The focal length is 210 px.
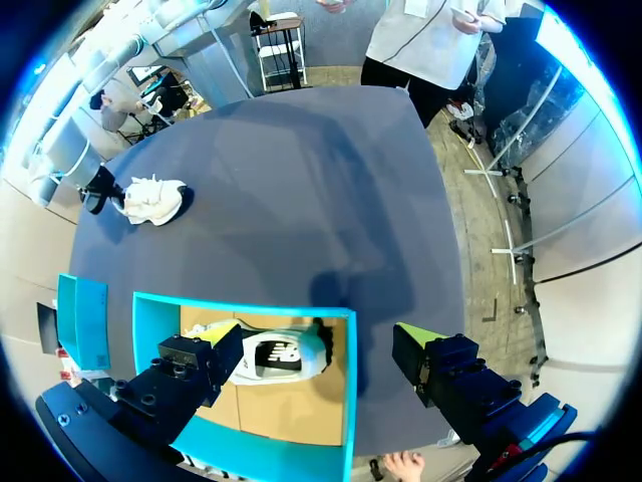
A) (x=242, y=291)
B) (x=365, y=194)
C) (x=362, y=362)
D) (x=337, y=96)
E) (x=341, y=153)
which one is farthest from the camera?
(x=337, y=96)

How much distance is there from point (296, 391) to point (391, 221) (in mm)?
375

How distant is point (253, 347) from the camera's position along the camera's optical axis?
0.257 m

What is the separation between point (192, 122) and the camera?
58.0 centimetres

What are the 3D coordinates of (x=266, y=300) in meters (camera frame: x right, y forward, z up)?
(-0.099, 0.381, -0.103)

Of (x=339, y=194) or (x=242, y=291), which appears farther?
(x=339, y=194)

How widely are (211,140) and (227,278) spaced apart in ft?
1.419

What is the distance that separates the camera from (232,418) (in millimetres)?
310

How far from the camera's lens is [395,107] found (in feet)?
1.620

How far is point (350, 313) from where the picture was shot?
22.7 cm

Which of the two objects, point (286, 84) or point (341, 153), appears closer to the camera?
point (341, 153)

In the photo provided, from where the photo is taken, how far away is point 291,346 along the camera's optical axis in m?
0.309

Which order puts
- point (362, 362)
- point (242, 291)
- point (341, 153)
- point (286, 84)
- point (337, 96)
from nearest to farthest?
point (362, 362), point (242, 291), point (341, 153), point (337, 96), point (286, 84)

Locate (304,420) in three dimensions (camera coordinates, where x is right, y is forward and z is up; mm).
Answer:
(-28, 304, -334)

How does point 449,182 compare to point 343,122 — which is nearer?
point 343,122

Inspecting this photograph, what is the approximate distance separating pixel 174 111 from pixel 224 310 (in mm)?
2870

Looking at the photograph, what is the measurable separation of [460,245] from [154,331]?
1.488 meters

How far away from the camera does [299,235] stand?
16.17 inches

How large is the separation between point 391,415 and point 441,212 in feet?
1.403

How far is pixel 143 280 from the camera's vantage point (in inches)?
16.62

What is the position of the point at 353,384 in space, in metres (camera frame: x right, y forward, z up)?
(0.039, 0.203, -0.158)

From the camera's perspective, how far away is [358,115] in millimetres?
492

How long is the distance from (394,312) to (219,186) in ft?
1.580
